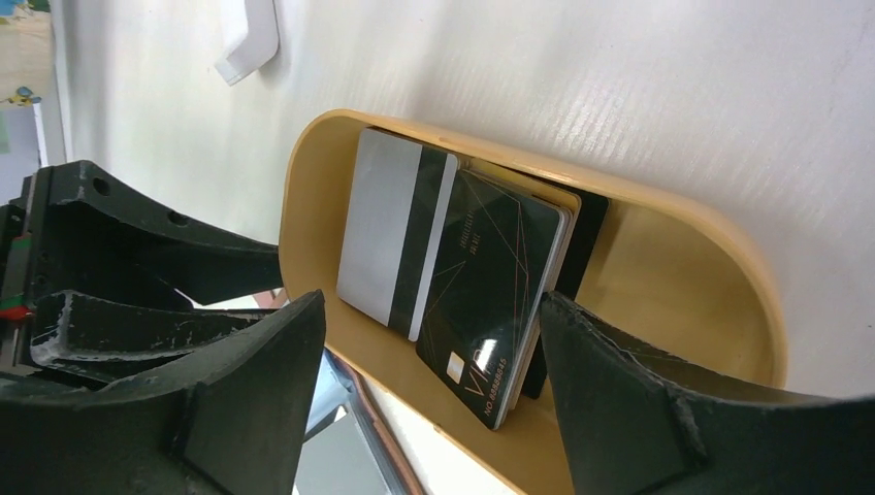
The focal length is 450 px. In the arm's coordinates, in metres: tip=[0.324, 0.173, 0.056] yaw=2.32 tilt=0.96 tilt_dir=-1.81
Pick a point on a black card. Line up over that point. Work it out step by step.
Black card: pixel (499, 237)
Going straight down, the gripper lands at: (467, 287)
Offset right in the image ≈ 0.016 m
Offset up in the image ≈ 0.020 m
Image right, in the arm's axes = (cos(yaw), sin(yaw)) = (cos(2.32), sin(2.32)) = (-0.681, 0.732)
Image up, in the arm's axes = (-sin(yaw), cos(yaw)) = (-0.732, -0.681)
Move = offset right × image right + offset up × image up = 0.016 × (-0.681, 0.732) + 0.020 × (-0.732, -0.681) = (-0.026, -0.002) m
Goal = tip + move = (0.324, 0.173) + (-0.026, -0.002) = (0.298, 0.171) m
Distance to move = √((-0.026)² + (-0.002)²) = 0.026 m
Lined up to begin with (within 0.02 m)? 0.026 ≥ 0.02, so no
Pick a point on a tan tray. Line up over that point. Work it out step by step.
Tan tray: pixel (679, 286)
Going straight down, the gripper lands at: (467, 287)
Offset right in the image ≈ 0.068 m
Offset up in the image ≈ 0.007 m
Image right, in the arm's axes = (cos(yaw), sin(yaw)) = (cos(2.32), sin(2.32)) = (-0.681, 0.732)
Image up, in the arm's axes = (-sin(yaw), cos(yaw)) = (-0.732, -0.681)
Move = offset right × image right + offset up × image up = 0.068 × (-0.681, 0.732) + 0.007 × (-0.732, -0.681) = (-0.051, 0.045) m
Goal = tip + move = (0.324, 0.173) + (-0.051, 0.045) = (0.273, 0.218) m
Distance to move = √((-0.051)² + 0.045²) = 0.068 m
Lined up to begin with (within 0.02 m)? 0.068 ≥ 0.02, so no
